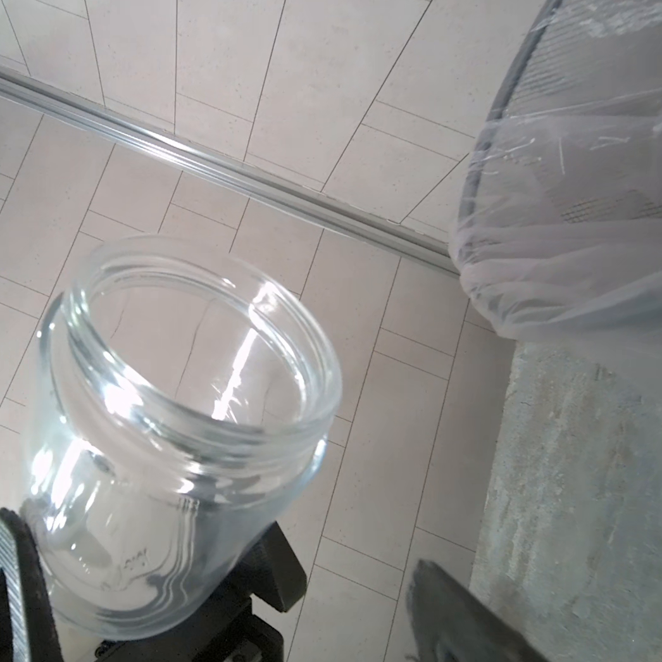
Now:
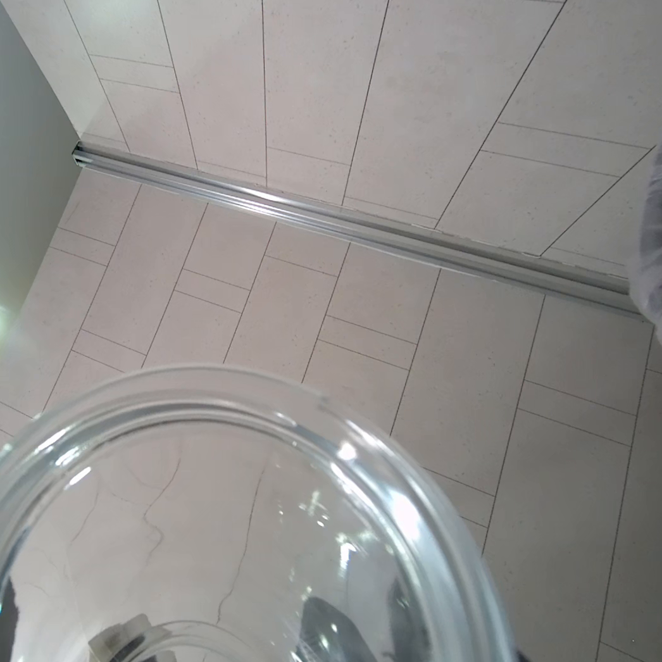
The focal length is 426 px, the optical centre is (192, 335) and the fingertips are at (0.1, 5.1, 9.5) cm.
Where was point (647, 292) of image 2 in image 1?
[458, 248]
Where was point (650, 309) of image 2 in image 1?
[458, 261]
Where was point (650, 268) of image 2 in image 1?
[462, 229]
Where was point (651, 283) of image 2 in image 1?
[461, 241]
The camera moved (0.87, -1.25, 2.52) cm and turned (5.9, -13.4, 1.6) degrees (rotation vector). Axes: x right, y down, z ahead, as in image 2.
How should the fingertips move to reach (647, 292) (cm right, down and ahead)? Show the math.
In image 1: (458, 248)
Lens distortion: small
Corrected for the turn = (458, 248) rotated by (-5.9, 13.4, -1.6) degrees = (614, 270)
Disparity in x = 614 − 647 = -33 px
Pixels from centre = 614 − 192 = 422 px
Depth = (focal length × move right − pixels from centre × move ahead) ÷ disparity = (426 × 0.87 − 422 × 2.52) ÷ (-33) = (370.62 − 1063.44) ÷ (-33) = -692.82 ÷ (-33) = 21.0 cm
Right of the camera = (x − centre x) × depth ÷ focal length = (647 − 192) × 21.0 ÷ 426 = 22.4 cm
Down from the camera = (y − centre y) × depth ÷ focal length = (292 − 335) × 21.0 ÷ 426 = -2.1 cm
Offset = (right, down, depth) − fingertips = (22.4, -2.1, 21.0) − (0.1, 5.1, 9.5) = (22.3, -7.2, 11.5) cm
Between the fingers? no
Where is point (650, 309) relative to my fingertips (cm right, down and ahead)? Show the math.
In image 1: (458, 261)
Lens distortion: small
Corrected for the turn = (458, 261) rotated by (-5.9, 13.4, -1.6) degrees = (615, 285)
Disparity in x = 615 − 650 = -35 px
Pixels from centre = 615 − 192 = 423 px
Depth = (focal length × move right − pixels from centre × move ahead) ÷ disparity = (426 × 0.87 − 423 × 2.52) ÷ (-35) = (370.62 − 1065.96) ÷ (-35) = -695.34 ÷ (-35) = 19.9 cm
Right of the camera = (x − centre x) × depth ÷ focal length = (650 − 192) × 19.9 ÷ 426 = 21.4 cm
Down from the camera = (y − centre y) × depth ÷ focal length = (309 − 335) × 19.9 ÷ 426 = -1.2 cm
Offset = (right, down, depth) − fingertips = (21.4, -1.2, 19.9) − (0.1, 5.1, 9.5) = (21.3, -6.3, 10.4) cm
Between the fingers? no
